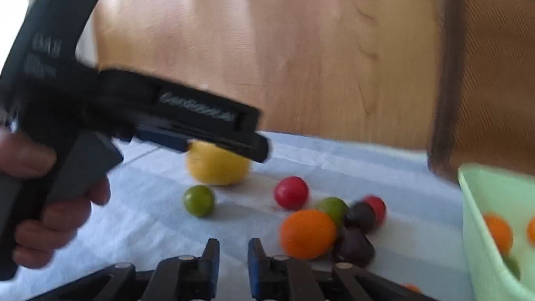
To separate the green fruit at (198, 201) from the orange fruit at (309, 233) by inserting the gripper between them, on which side of the green fruit at (198, 201) does it enter in the image, right or left?
A. left
B. right
Answer:
B
In a swap of the orange fruit at (309, 233) and the green fruit at (198, 201), is the orange fruit at (309, 233)'s trip across the image toward the right or left?
A. left
B. right
Answer:
A
